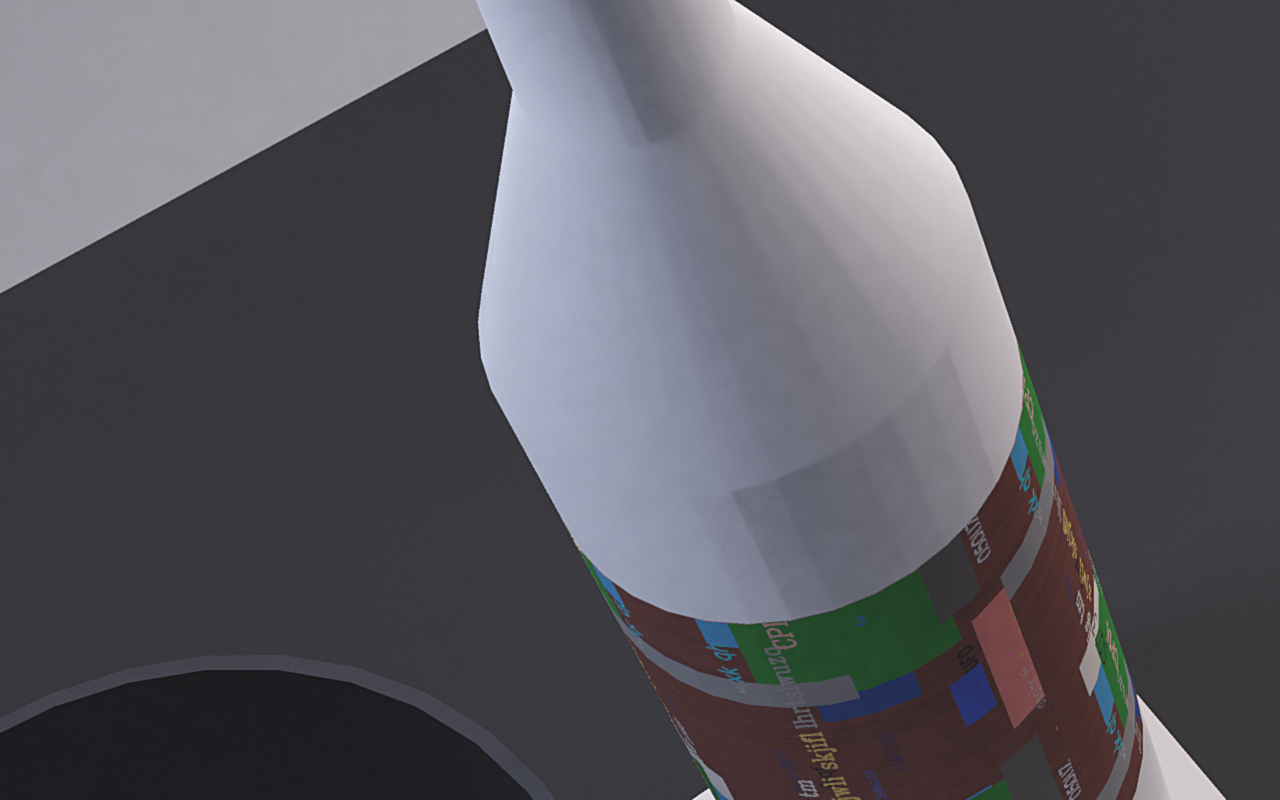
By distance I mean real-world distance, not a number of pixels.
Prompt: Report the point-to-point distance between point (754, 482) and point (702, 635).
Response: 4.5 cm

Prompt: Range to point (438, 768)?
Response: 63.3 cm

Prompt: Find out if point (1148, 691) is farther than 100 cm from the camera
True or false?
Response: false

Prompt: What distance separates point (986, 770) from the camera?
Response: 58.1 cm

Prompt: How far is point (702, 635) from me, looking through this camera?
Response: 54.4 cm

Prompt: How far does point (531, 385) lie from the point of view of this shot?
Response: 51.5 cm

